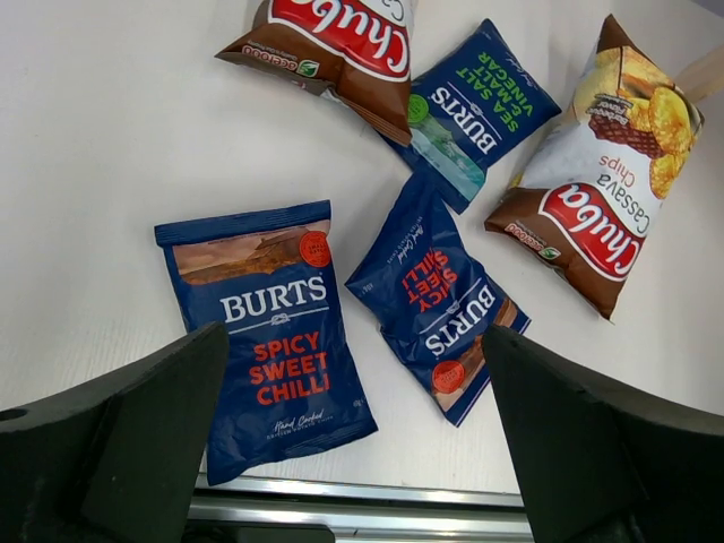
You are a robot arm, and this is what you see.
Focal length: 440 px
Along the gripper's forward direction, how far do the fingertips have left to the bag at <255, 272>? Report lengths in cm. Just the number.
13.3
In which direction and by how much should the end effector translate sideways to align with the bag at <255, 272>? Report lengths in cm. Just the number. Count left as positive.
8.0
